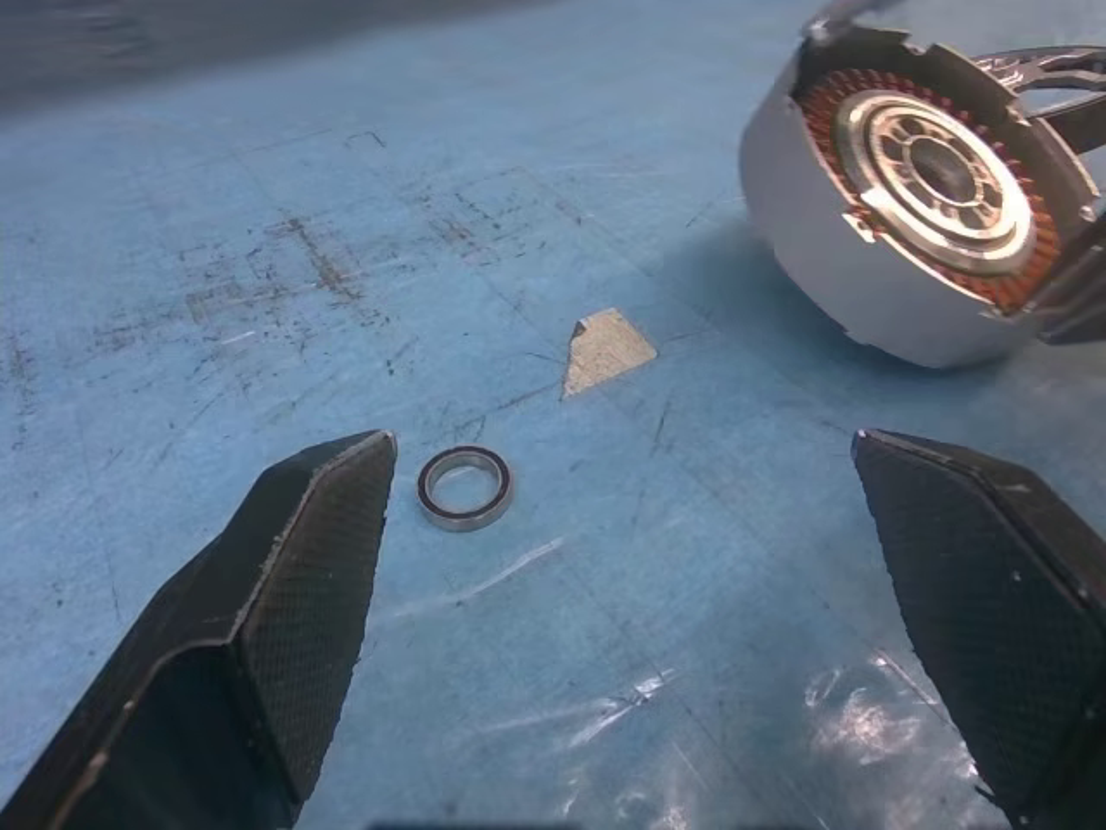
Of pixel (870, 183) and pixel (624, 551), pixel (624, 551) is lower.
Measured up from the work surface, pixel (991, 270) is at 26 mm.
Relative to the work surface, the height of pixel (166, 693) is 60 mm.
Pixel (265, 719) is 50 mm above the work surface.
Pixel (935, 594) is 41 mm above the work surface.
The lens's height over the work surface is 116 mm.
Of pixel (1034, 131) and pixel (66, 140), pixel (66, 140) is lower.
